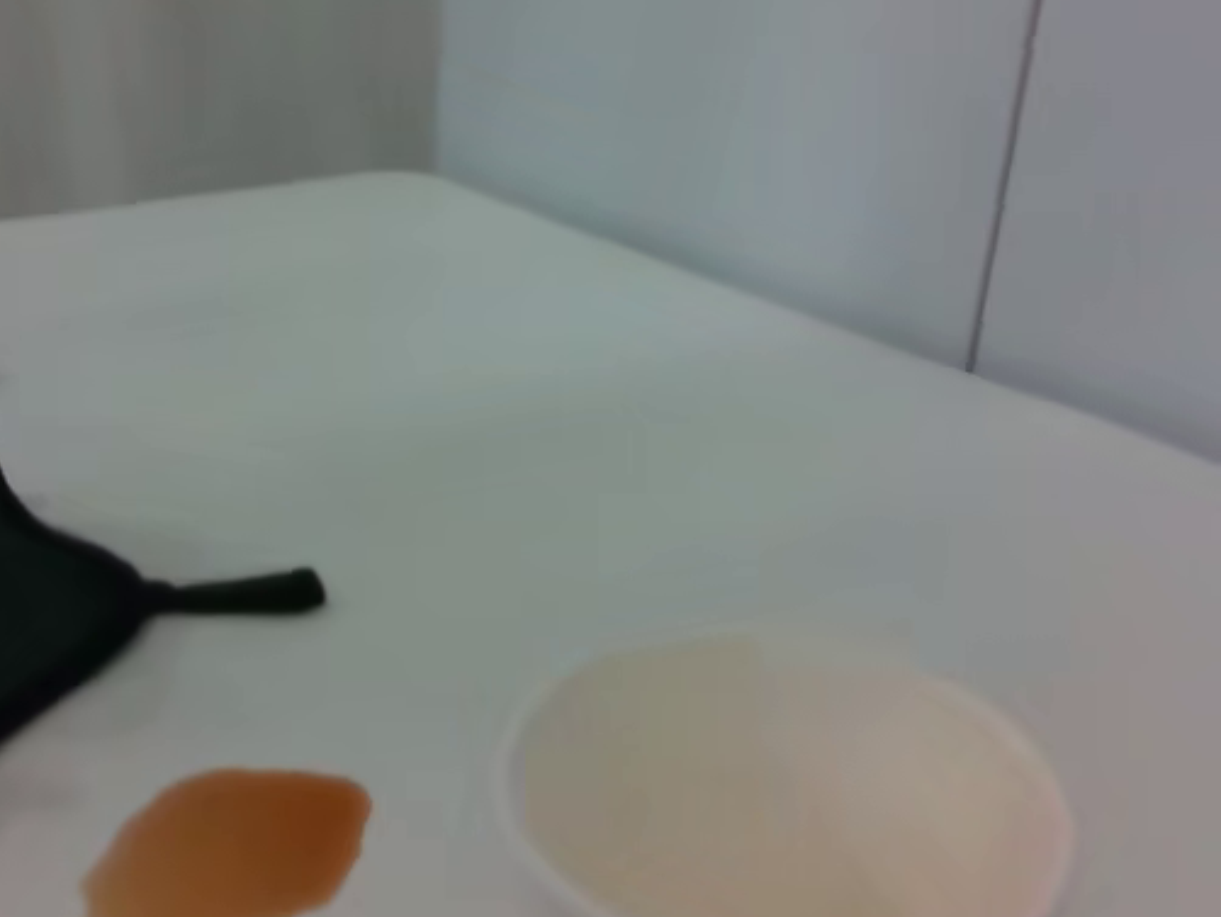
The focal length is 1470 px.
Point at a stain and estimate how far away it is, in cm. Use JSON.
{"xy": [239, 847], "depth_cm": 29.9}
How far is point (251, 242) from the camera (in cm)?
70.7
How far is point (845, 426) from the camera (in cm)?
51.5
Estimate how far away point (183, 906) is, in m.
0.283
